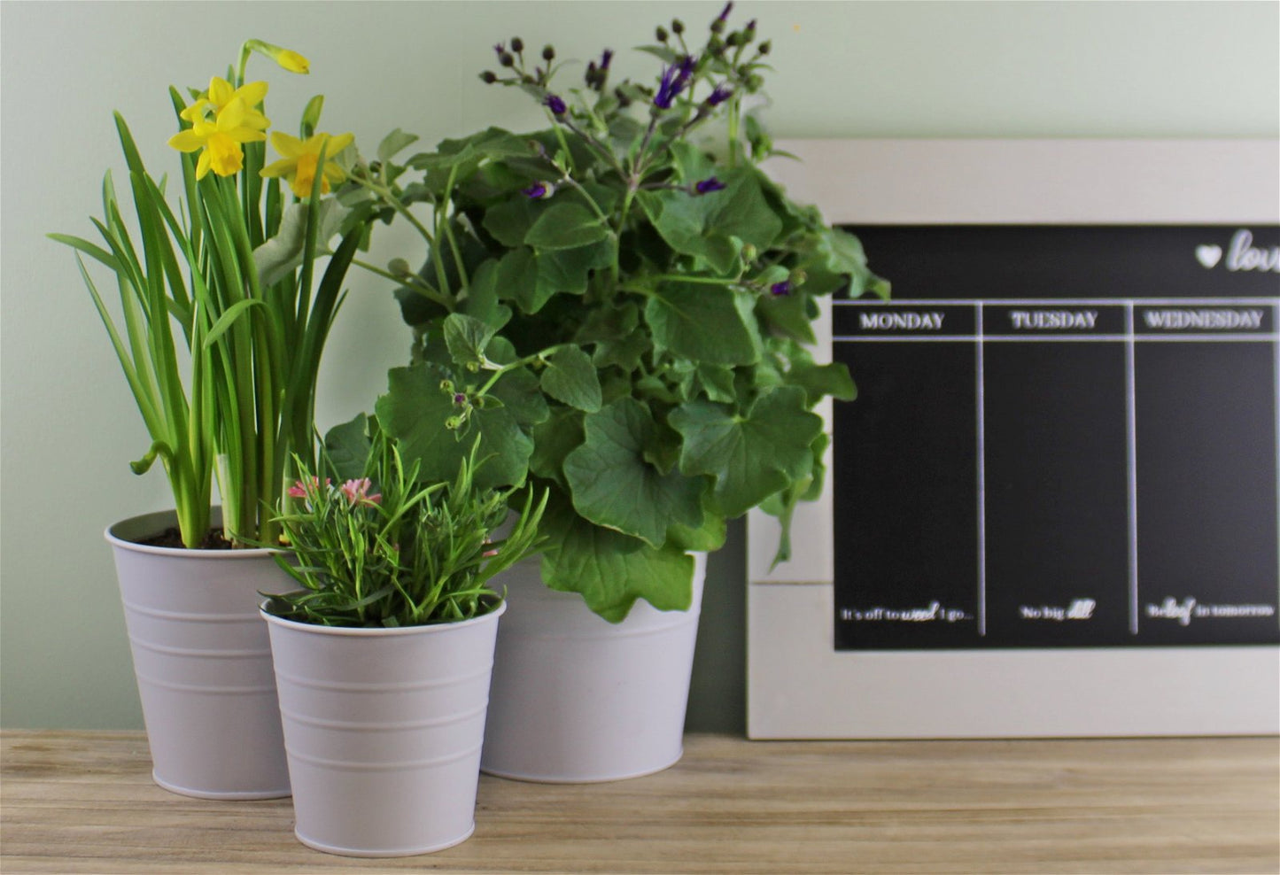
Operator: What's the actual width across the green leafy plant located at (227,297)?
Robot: Roughly 126 millimetres.
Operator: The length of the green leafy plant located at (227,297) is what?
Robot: close to 255 millimetres
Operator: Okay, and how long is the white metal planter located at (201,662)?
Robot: I'd say 144 millimetres.
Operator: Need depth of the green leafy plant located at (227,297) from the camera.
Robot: Looks like 690 millimetres.
